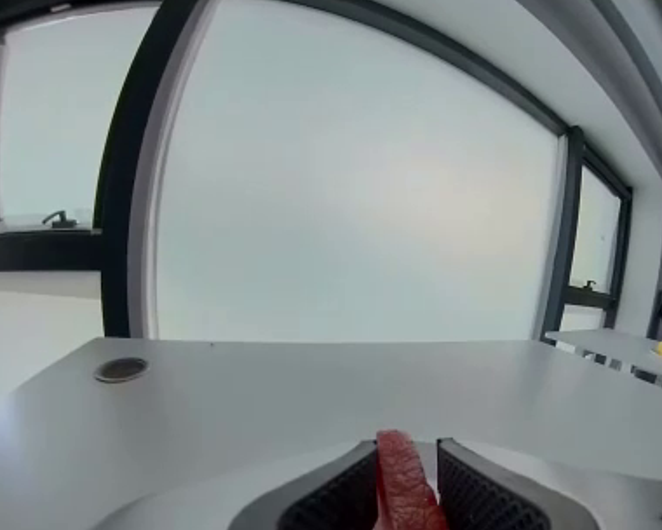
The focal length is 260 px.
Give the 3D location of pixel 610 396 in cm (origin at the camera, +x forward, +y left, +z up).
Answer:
(23.2, -44.1, -20.3)

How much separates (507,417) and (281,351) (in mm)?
327

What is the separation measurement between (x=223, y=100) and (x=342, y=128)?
0.345 m

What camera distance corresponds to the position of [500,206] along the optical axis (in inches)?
37.46

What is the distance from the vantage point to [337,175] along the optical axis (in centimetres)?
79.9

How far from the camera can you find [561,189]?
1.012 m

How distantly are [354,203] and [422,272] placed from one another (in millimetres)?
333

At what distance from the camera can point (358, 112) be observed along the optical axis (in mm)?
800

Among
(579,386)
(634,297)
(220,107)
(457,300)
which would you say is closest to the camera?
(579,386)

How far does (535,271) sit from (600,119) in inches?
33.37

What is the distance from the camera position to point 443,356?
40.9 centimetres

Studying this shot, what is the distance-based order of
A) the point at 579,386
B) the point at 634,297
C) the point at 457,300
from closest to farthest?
the point at 579,386 → the point at 457,300 → the point at 634,297

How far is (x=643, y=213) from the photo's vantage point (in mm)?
1043

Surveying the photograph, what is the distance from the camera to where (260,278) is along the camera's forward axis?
30.22 inches

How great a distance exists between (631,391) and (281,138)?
1022mm

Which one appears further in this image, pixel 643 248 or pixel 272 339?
pixel 643 248

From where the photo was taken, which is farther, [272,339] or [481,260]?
[481,260]

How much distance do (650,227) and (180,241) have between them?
2.566 meters

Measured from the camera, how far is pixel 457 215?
902mm

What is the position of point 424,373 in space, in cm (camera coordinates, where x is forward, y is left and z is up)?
(34.2, -13.0, -15.8)

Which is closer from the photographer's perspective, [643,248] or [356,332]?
[356,332]

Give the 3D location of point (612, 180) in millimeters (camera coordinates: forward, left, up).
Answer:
(1050, -1685, 649)

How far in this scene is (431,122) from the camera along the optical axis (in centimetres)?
85.6
